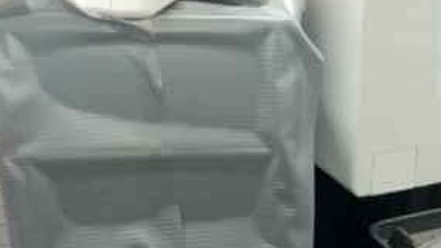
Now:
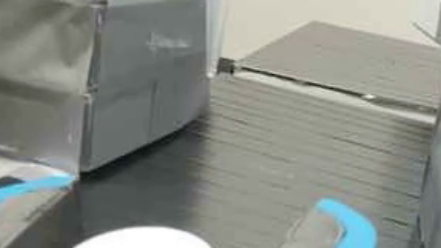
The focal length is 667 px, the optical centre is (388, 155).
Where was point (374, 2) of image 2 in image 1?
hidden
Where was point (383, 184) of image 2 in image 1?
hidden
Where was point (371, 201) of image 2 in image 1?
out of view
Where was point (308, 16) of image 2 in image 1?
hidden
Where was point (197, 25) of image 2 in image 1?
out of view
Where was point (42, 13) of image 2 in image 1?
out of view
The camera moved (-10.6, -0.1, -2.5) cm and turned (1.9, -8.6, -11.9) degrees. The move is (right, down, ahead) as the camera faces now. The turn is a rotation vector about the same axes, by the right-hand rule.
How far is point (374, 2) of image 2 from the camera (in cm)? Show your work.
Match in image 1: hidden, so can't triangulate
Estimated depth ≈ 108.0 cm
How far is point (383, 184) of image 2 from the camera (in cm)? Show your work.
Match in image 1: hidden, so can't triangulate
Estimated depth ≈ 34.9 cm
